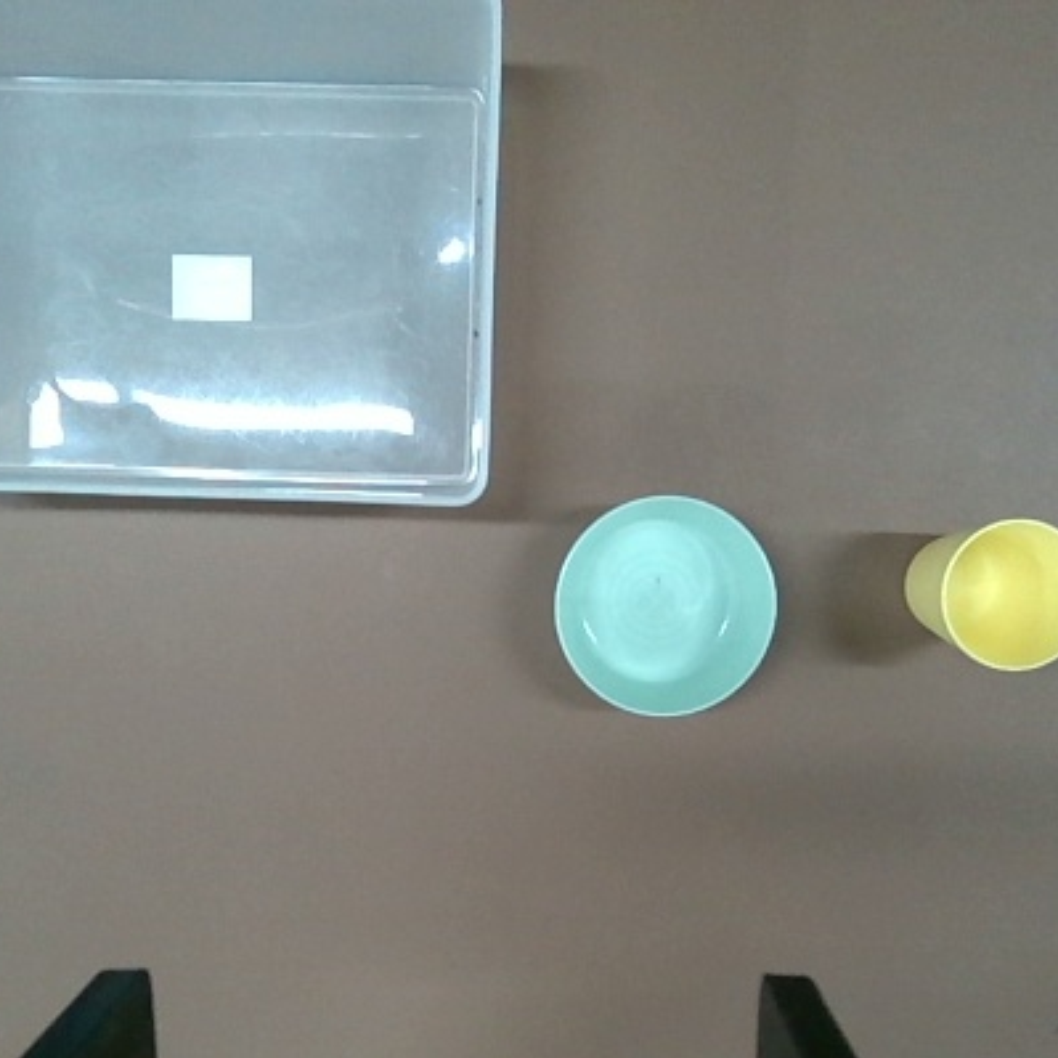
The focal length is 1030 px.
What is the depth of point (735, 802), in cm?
61.4
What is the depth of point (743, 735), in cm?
60.9
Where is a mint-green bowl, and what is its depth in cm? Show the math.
Location: (666, 584)
Edges: (555, 605), (775, 605)
Size in the image = 775 - 555 = 220 px
True size ≈ 12.2 cm
Depth = focal length * true size / size in the image = 1030 * 12.2 / 220 = 57.1 cm
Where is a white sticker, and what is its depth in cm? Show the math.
Location: (208, 285)
Edges: (173, 289), (250, 289)
Size in the image = 250 - 173 = 77 px
True size ≈ 4.4 cm
Depth = focal length * true size / size in the image = 1030 * 4.4 / 77 = 58.9 cm
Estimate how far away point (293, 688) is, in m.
0.608
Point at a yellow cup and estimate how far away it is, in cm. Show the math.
Location: (1003, 589)
Edges: (999, 523), (999, 669)
Size in the image = 669 - 523 = 146 px
True size ≈ 7.8 cm
Depth = focal length * true size / size in the image = 1030 * 7.8 / 146 = 55.0 cm
